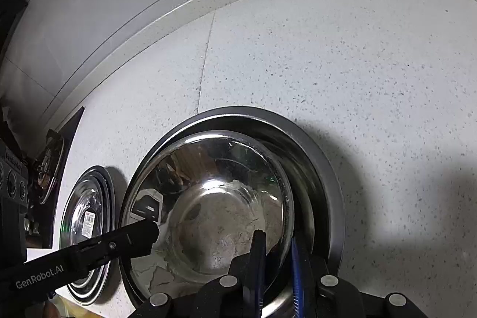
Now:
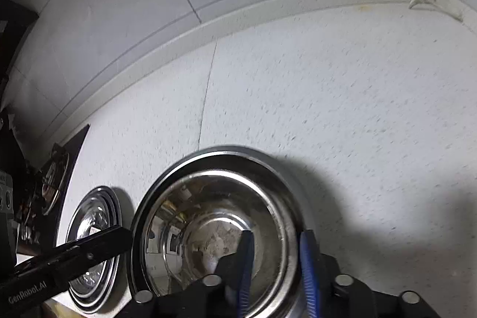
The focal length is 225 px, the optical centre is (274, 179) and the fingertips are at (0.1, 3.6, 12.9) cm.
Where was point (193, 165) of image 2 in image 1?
[191, 130]
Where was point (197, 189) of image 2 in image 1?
[194, 157]
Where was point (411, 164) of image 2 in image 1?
[434, 130]
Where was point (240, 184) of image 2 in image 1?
[244, 150]
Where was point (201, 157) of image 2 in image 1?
[200, 121]
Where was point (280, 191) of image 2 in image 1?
[291, 156]
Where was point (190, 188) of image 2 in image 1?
[186, 155]
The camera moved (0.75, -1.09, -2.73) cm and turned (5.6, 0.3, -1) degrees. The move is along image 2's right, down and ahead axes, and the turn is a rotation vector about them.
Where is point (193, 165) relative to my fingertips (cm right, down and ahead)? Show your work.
In image 1: (191, 130)
Lens distortion: too large to triangulate
Estimated depth ≈ 20.5 cm
Right of the camera ≈ -7.8 cm
Down from the camera ≈ -1.4 cm
From the fingertips = (right, down, depth) − fingertips = (-7.8, -1.4, 20.5) − (0.1, 3.6, 12.9) = (-7.9, -5.0, 7.6) cm
Would closing now pinch that exact spot? no
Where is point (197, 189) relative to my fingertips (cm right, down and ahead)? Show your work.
In image 1: (194, 157)
Lens distortion: too large to triangulate
Estimated depth ≈ 20.7 cm
Right of the camera ≈ -7.4 cm
Down from the camera ≈ 1.0 cm
From the fingertips = (right, down, depth) − fingertips = (-7.4, 1.0, 20.7) − (0.1, 3.6, 12.9) = (-7.5, -2.6, 7.8) cm
Would closing now pinch that exact spot? no
